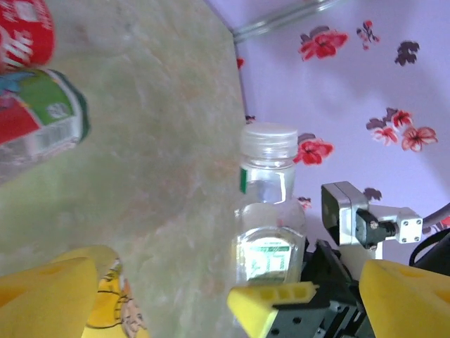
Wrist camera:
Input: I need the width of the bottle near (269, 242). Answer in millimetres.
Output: 45 mm
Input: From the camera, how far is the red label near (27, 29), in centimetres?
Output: Roughly 17.3 cm from the viewpoint.
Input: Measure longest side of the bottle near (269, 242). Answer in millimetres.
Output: I'd guess 117 mm.
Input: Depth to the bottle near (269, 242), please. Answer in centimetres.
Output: Its depth is about 19.2 cm.
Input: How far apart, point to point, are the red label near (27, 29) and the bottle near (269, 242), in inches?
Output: Roughly 8.3 in in a straight line.
